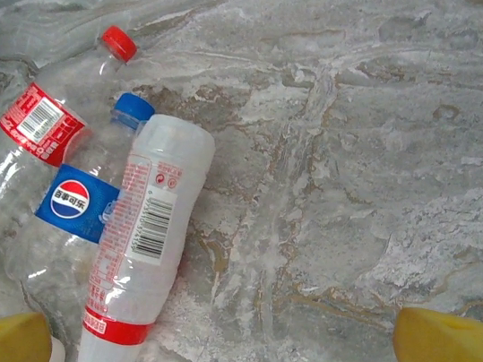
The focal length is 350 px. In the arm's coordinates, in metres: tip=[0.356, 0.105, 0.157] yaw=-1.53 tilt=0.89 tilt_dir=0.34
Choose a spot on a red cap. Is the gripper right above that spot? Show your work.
Red cap: at (121, 45)
Spot straight below the gripper: (302, 334)
Gap right in the image ≈ -0.120 m
Gap up in the image ≈ 0.233 m
Image right, in the arm's axes = (cos(yaw), sin(yaw)) = (cos(-1.53), sin(-1.53)) = (0.041, -0.999)
Image up, in the arm's axes = (-sin(yaw), cos(yaw)) = (0.999, 0.041)
Move = gap right · image right + gap up · image up = -0.120 · (0.041, -0.999) + 0.233 · (0.999, 0.041) = (0.228, 0.129) m
New position = tip + move = (0.356, 0.105) + (0.228, 0.129) = (0.584, 0.234) m
Distance to move = √(0.228² + 0.129²) = 0.262 m
Lined up (within 0.02 m)? 0.262 ≥ 0.02, so no
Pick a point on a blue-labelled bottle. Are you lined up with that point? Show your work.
Blue-labelled bottle: at (51, 254)
Spot straight below the gripper: (302, 334)
Gap right in the image ≈ -0.165 m
Gap up in the image ≈ 0.057 m
Image right, in the arm's axes = (cos(yaw), sin(yaw)) = (cos(-1.53), sin(-1.53)) = (0.041, -0.999)
Image up, in the arm's axes = (-sin(yaw), cos(yaw)) = (0.999, 0.041)
Move = gap right · image right + gap up · image up = -0.165 · (0.041, -0.999) + 0.057 · (0.999, 0.041) = (0.050, 0.167) m
New position = tip + move = (0.356, 0.105) + (0.050, 0.167) = (0.406, 0.272) m
Distance to move = √(0.050² + 0.167²) = 0.174 m
Lined up (within 0.02 m)? 0.174 ≥ 0.02, so no
